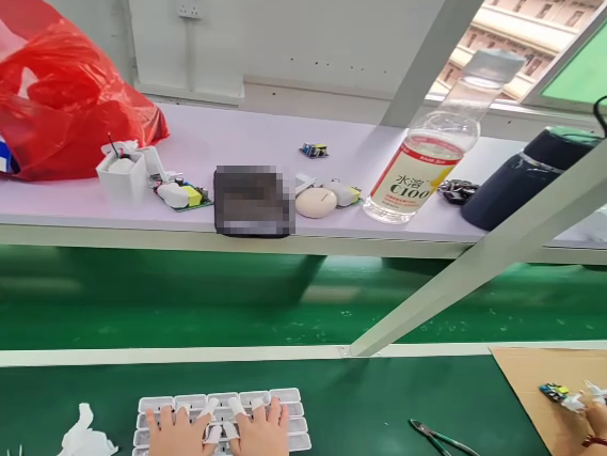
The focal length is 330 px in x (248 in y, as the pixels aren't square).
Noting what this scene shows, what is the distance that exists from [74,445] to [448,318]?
37.16 inches

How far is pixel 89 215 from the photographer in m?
0.330

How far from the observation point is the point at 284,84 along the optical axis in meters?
2.044

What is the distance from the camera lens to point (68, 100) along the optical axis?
12.82 inches

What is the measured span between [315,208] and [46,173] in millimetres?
295

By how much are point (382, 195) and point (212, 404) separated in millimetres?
508

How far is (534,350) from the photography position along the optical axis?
0.869 metres

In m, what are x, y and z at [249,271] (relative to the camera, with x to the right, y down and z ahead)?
(-0.156, 0.165, 0.939)

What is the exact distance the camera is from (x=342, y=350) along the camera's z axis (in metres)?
0.705

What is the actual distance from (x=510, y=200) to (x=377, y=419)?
22.18 inches

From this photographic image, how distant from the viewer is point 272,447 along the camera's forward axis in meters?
0.426

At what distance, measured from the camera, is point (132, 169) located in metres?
0.335

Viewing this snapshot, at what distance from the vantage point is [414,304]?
54.8 centimetres

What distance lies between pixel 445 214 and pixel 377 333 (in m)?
0.322

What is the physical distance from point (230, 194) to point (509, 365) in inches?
33.81

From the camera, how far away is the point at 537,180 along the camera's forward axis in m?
0.440

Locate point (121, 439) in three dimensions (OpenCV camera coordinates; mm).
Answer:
(-310, 473, 443)

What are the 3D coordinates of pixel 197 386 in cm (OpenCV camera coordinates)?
(-20.2, 39.9, 54.9)
